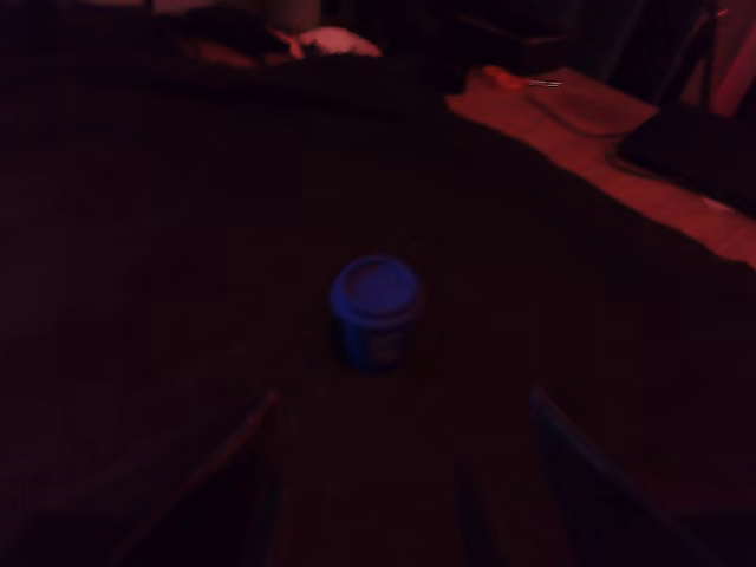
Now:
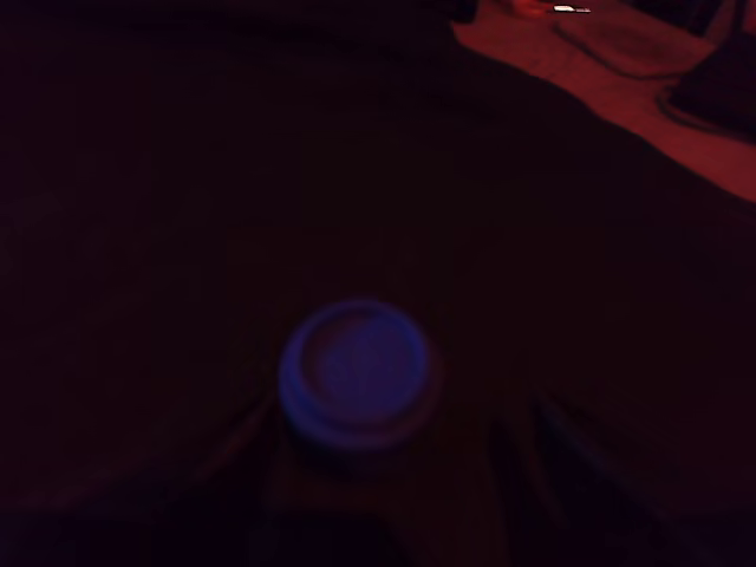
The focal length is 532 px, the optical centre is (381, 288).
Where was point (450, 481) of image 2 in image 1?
[436, 374]
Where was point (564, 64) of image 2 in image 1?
[533, 126]
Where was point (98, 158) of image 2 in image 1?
[200, 186]
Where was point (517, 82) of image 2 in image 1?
[494, 139]
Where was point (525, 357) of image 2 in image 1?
[488, 313]
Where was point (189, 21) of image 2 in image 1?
[253, 94]
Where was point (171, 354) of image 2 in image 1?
[262, 301]
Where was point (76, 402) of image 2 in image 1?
[208, 322]
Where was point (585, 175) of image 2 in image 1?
[540, 204]
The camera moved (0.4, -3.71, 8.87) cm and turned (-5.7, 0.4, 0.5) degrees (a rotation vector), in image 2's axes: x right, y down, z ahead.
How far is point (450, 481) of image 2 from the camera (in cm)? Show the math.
Match in image 1: (436, 374)
Lens distortion: small
Corrected for the turn = (436, 374) rotated by (5.7, -0.4, -0.5) degrees = (432, 320)
Disparity in y = 320 - 481 = -161 px
Pixels from centre = 320 - 288 = 32 px
Depth = (focal length * move down - pixels from centre * move ahead) / disparity = (532 * (-3.71) - 32 * 8.87) / (-161) = (-1973.72 - 283.84) / (-161) = -2257.56 / (-161) = 14.0 cm
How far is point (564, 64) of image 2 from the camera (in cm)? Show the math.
Match in image 1: (533, 126)
Lens distortion: small
Corrected for the turn = (533, 126) rotated by (5.7, -0.4, -0.5) degrees = (533, 65)
Disparity in x = 533 - 564 = -31 px
Pixels from centre = 533 - 381 = 152 px
Depth = (focal length * move right - pixels from centre * move ahead) / disparity = (532 * 0.4 - 152 * 8.87) / (-31) = (212.8 - 1348.24) / (-31) = -1135.44 / (-31) = 36.6 cm
